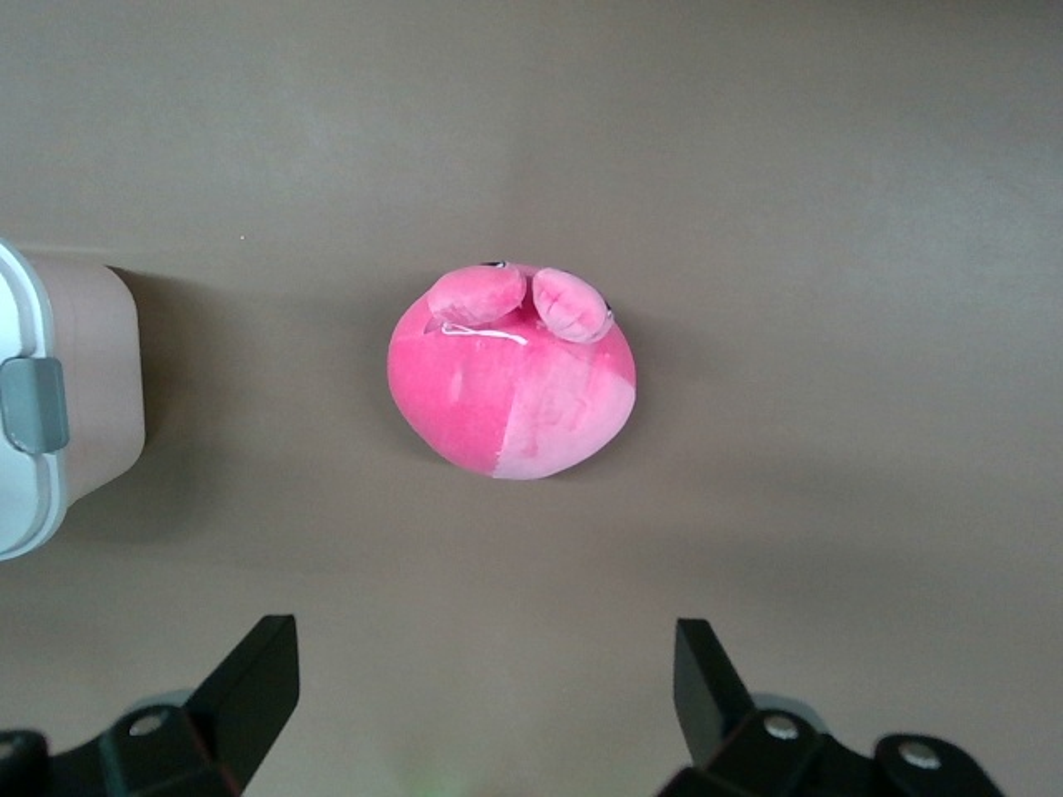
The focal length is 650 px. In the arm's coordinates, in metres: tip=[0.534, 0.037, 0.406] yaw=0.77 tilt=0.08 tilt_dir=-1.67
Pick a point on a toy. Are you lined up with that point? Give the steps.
Toy: pixel (510, 364)
Going straight down, the gripper lands at: (539, 421)
Error right in the image ≈ -0.018 m
Error up in the image ≈ 0.039 m
Image right, in the arm's axes = (cos(yaw), sin(yaw)) = (cos(0.77), sin(0.77)) = (0.718, 0.696)
Image up, in the arm's axes = (-sin(yaw), cos(yaw)) = (-0.696, 0.718)
Move = error right × image right + error up × image up = -0.018 × (0.718, 0.696) + 0.039 × (-0.696, 0.718) = (-0.040, 0.015) m
Target = tip + move = (0.534, 0.037) + (-0.040, 0.015) = (0.494, 0.052) m
Distance to move = √((-0.040)² + 0.015²) = 0.043 m
Lined up (within 0.02 m)? 0.043 ≥ 0.02, so no
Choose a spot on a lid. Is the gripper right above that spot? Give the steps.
Lid: pixel (35, 435)
Going straight down, the gripper lands at: (539, 421)
Error right in the image ≈ -0.344 m
Error up in the image ≈ -0.004 m
Image right, in the arm's axes = (cos(yaw), sin(yaw)) = (cos(0.77), sin(0.77)) = (0.718, 0.696)
Image up, in the arm's axes = (-sin(yaw), cos(yaw)) = (-0.696, 0.718)
Move = error right × image right + error up × image up = -0.344 × (0.718, 0.696) + (-0.004) × (-0.696, 0.718) = (-0.244, -0.242) m
Target = tip + move = (0.534, 0.037) + (-0.244, -0.242) = (0.290, -0.205) m
Distance to move = √((-0.244)² + (-0.242)²) = 0.344 m
Lined up (within 0.02 m)? 0.344 ≥ 0.02, so no
